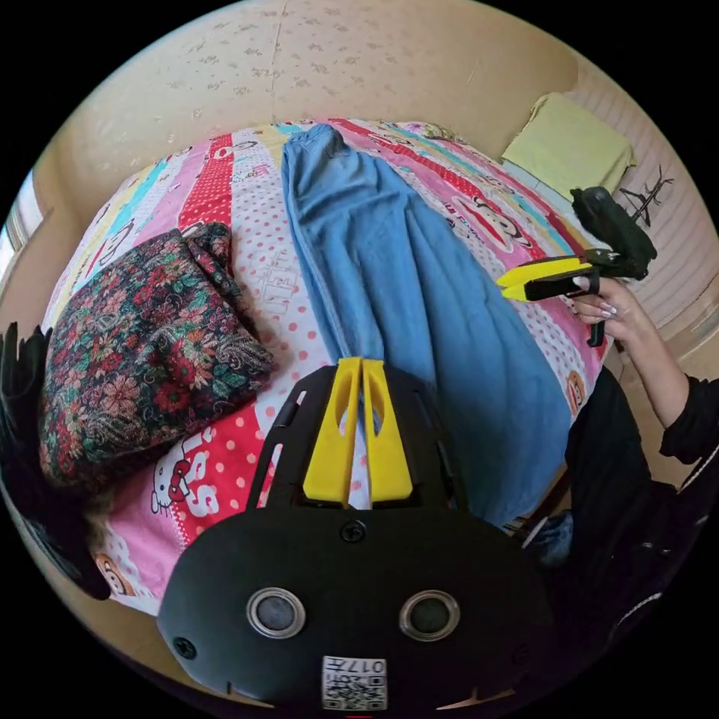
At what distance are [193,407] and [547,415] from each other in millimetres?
325

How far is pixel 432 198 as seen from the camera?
0.357 metres

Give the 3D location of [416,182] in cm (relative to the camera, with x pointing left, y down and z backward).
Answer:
(-12.7, -40.4, -37.8)

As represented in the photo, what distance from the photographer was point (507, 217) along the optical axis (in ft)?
1.254

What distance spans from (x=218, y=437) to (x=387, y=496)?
138mm

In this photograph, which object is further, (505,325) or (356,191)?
(356,191)

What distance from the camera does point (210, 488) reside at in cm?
11.6

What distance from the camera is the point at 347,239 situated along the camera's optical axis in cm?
22.3

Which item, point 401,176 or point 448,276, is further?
point 401,176

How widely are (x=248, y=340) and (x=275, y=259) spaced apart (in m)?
0.117

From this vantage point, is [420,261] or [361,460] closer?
[361,460]

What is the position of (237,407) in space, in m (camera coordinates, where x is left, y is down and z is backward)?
(0.094, 0.036, -0.146)

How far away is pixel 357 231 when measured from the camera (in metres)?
0.235

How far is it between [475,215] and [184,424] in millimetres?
561

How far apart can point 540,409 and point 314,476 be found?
0.235 meters

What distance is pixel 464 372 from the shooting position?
0.586 feet

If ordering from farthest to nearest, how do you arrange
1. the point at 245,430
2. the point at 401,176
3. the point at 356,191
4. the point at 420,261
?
the point at 401,176 > the point at 356,191 > the point at 420,261 > the point at 245,430

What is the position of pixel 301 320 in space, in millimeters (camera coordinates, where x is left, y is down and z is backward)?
(51, -35, -182)

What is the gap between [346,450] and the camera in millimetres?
74

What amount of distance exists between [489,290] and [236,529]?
29.5 centimetres

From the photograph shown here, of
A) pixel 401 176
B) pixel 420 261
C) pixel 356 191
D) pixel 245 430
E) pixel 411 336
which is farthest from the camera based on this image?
pixel 401 176

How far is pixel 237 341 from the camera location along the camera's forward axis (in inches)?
5.37

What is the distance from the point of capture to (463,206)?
0.364 m
